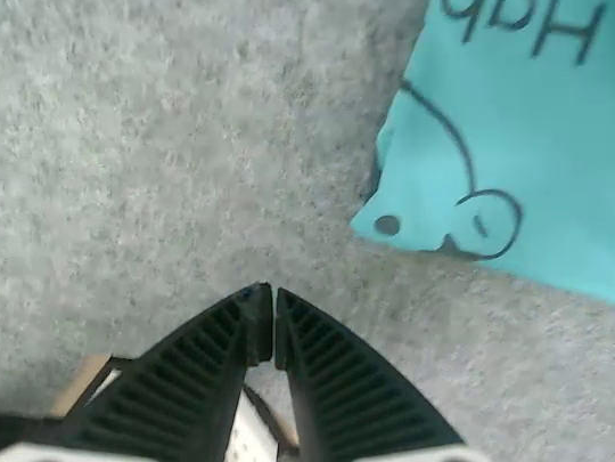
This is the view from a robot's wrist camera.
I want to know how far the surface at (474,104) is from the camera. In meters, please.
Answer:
Close to 0.168 m.
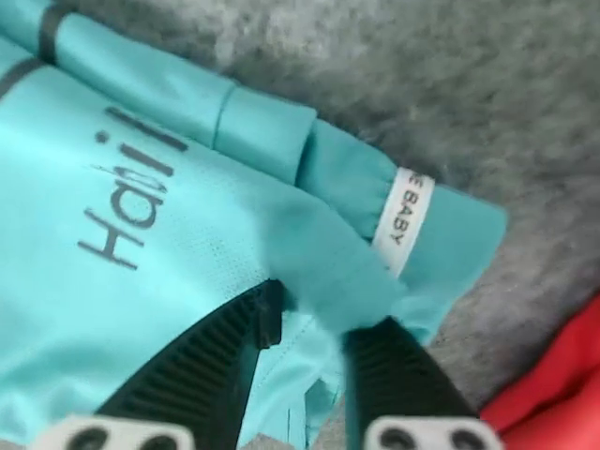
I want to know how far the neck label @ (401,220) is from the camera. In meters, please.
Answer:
Close to 0.123 m.
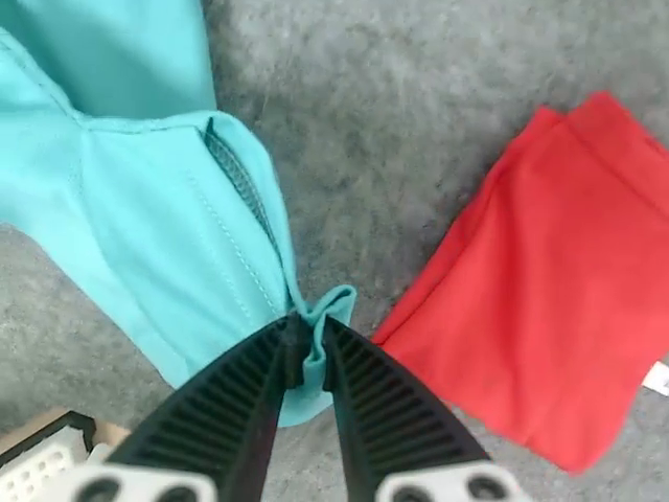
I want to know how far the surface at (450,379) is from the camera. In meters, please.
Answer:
Close to 0.257 m.
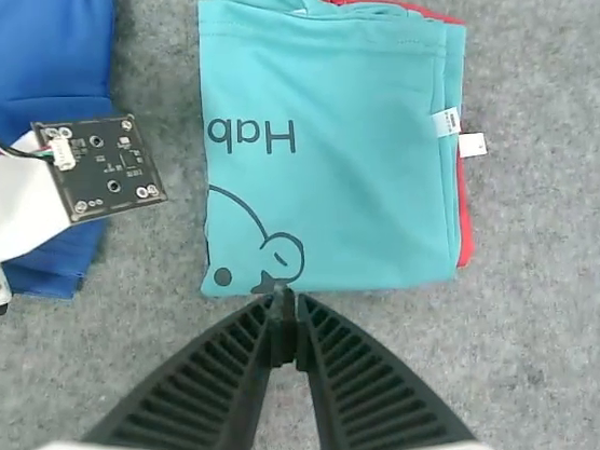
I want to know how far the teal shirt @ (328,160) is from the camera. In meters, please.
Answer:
Close to 0.274 m.
